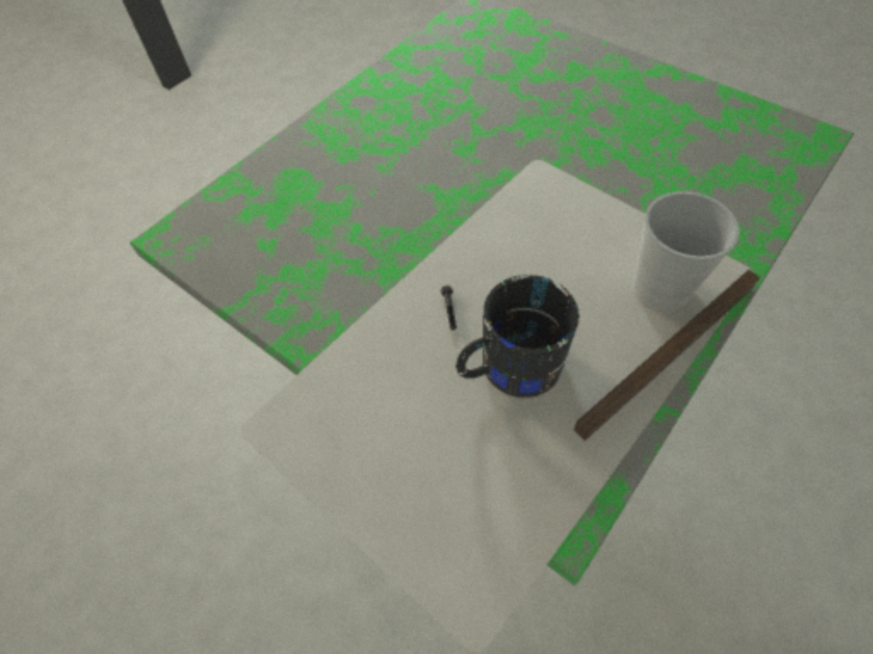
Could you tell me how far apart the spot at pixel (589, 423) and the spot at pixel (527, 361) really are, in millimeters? 89
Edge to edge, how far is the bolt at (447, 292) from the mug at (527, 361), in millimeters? 37
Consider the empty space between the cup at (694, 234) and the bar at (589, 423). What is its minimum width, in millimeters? 18
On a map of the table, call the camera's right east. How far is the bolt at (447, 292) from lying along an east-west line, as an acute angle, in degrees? 83
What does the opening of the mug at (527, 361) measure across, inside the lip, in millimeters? 79
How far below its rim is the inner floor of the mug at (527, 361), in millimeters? 91
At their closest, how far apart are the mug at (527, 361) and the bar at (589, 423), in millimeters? 45
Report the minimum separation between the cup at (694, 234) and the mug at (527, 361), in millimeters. 99
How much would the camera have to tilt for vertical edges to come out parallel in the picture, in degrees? 57
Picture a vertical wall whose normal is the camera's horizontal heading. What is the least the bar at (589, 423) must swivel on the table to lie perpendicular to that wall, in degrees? 53
